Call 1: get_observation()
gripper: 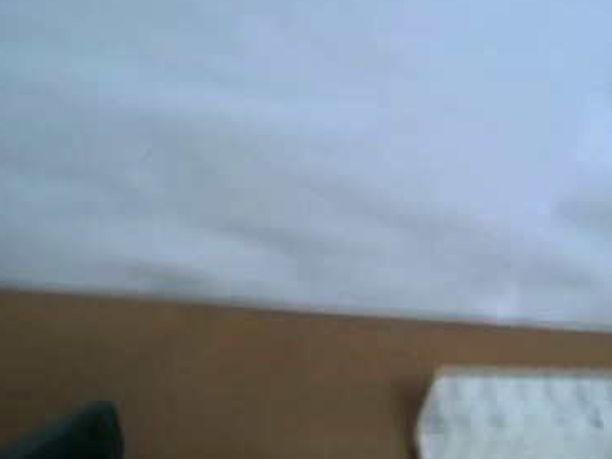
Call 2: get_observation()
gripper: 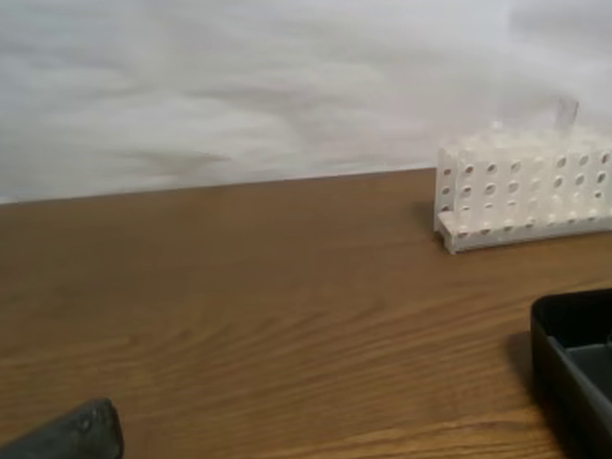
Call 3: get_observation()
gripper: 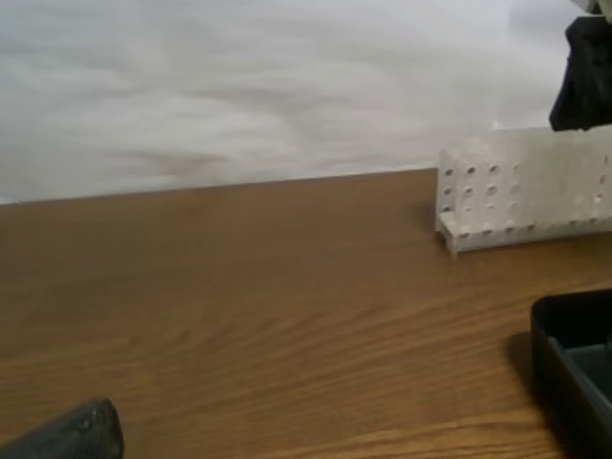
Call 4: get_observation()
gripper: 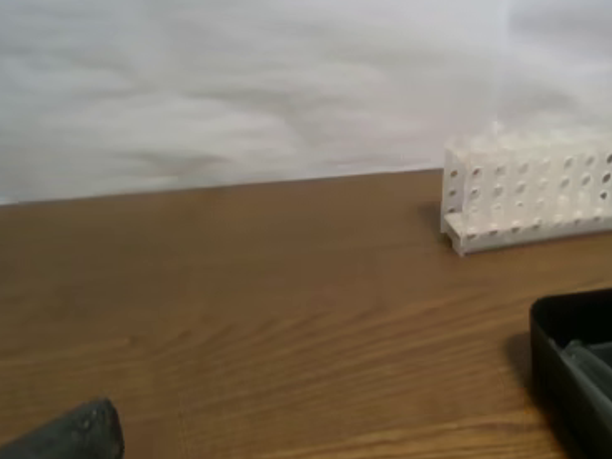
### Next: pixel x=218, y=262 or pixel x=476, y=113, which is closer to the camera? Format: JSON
{"estimate": "pixel x=218, y=262"}

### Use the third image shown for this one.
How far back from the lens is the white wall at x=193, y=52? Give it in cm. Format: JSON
{"estimate_cm": 57}

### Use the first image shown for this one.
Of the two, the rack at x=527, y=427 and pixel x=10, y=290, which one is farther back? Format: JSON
{"estimate": "pixel x=10, y=290"}

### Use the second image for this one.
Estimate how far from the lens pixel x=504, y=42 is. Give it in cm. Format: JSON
{"estimate_cm": 58}

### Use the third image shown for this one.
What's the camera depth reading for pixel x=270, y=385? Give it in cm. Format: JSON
{"estimate_cm": 35}

